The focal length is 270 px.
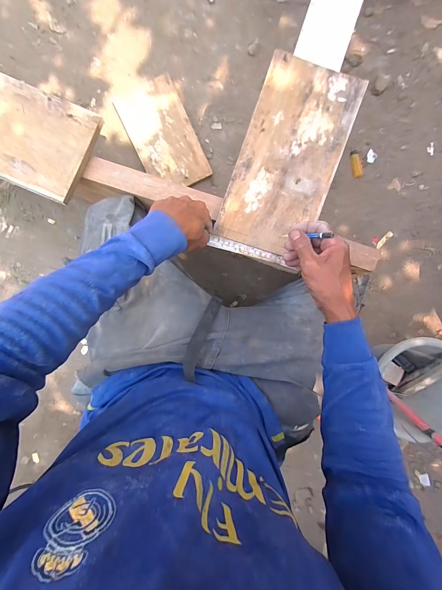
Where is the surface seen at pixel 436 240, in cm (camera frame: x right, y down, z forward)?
(63.5, -16.2, 79.0)

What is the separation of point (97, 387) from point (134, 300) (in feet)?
0.538

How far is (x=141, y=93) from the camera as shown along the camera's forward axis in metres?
0.724

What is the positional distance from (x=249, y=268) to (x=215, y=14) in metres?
0.695

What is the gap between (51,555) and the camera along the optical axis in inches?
6.46

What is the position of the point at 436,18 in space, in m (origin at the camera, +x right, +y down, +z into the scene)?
(0.585, -0.750, 0.726)

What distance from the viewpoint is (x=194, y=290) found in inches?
21.65

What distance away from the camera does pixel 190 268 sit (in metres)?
0.794

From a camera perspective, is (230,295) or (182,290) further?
(230,295)

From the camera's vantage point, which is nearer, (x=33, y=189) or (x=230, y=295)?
(x=33, y=189)

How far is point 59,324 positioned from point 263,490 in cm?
28.9

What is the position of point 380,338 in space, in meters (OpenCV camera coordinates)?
(0.476, 0.129, 0.797)

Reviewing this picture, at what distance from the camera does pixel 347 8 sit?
1.524 ft

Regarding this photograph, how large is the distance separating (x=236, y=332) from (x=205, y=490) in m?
0.314

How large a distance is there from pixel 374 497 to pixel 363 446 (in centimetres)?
5.2

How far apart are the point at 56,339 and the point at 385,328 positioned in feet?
2.771

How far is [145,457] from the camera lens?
0.273 metres

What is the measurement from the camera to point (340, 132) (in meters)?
0.465

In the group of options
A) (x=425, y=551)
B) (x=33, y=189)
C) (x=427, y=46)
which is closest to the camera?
(x=425, y=551)

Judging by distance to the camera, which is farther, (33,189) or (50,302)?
(33,189)

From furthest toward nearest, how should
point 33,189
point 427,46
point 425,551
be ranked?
point 427,46
point 33,189
point 425,551

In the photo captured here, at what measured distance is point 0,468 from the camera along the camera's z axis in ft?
0.718

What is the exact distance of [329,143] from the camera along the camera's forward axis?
46.9 cm
